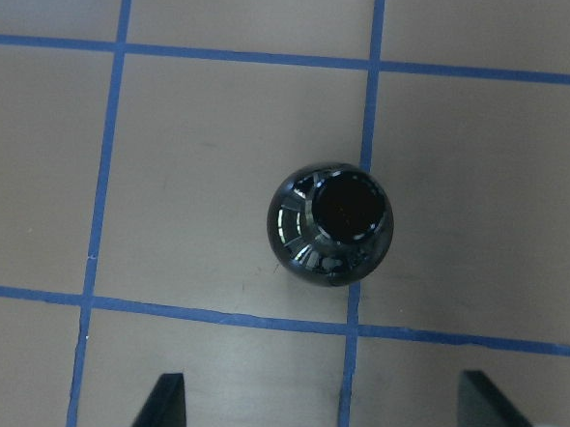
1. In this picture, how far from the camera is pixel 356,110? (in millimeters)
409 mm
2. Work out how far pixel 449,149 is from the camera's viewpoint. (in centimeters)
40.3 cm
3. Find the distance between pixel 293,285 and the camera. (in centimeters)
40.0 cm
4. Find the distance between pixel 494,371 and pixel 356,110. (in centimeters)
26.0 cm
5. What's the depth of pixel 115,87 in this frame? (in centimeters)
42.2 cm
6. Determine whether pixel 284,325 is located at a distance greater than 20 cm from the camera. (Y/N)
Y
